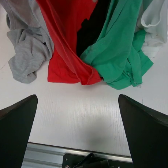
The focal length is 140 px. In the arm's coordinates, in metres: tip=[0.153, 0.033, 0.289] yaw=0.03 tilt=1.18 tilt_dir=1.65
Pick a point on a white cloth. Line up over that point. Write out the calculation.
White cloth: pixel (153, 25)
Where the gripper would land: (91, 115)
Error right in the picture: about 0.152 m
Error up in the picture: about 0.187 m
Picture right, in the arm's axes = (cos(yaw), sin(yaw)) = (cos(0.03), sin(0.03)) = (1.000, 0.030)
Picture up, in the arm's axes = (-sin(yaw), cos(yaw)) = (-0.030, 1.000)
Move = error right * picture right + error up * picture up = 0.152 * (1.000, 0.030) + 0.187 * (-0.030, 1.000) = (0.146, 0.192) m
New position = tip + move = (0.153, 0.033) + (0.146, 0.192) = (0.299, 0.225) m
Distance to move = sqrt(0.146^2 + 0.192^2) = 0.241 m
Already lined up (within 0.02 m)? 0.241 >= 0.02, so no
